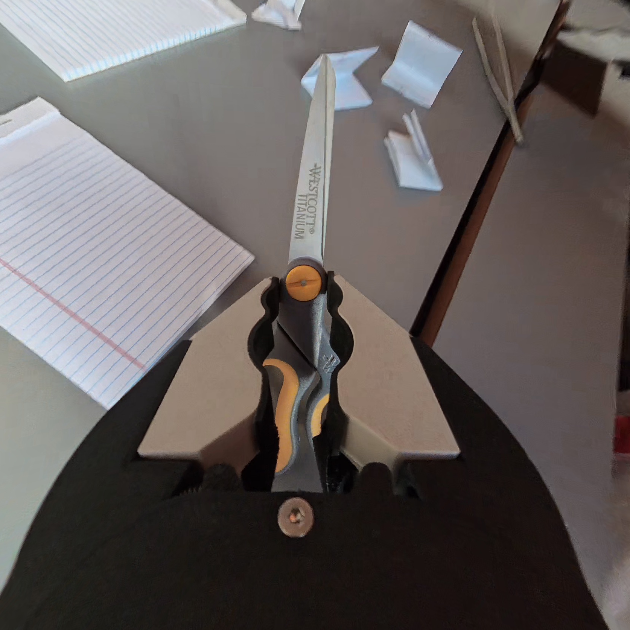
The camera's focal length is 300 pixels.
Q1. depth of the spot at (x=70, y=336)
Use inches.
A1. About 7in.

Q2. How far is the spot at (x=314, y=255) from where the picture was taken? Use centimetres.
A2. Its depth is about 14cm.

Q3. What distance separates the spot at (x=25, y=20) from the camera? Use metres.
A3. 0.24m from the camera.

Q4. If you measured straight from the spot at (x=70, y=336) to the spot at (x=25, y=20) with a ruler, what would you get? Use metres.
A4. Looks like 0.29m.

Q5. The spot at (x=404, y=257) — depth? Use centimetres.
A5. I'd say 26cm.

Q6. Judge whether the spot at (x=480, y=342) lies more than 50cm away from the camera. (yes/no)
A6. no

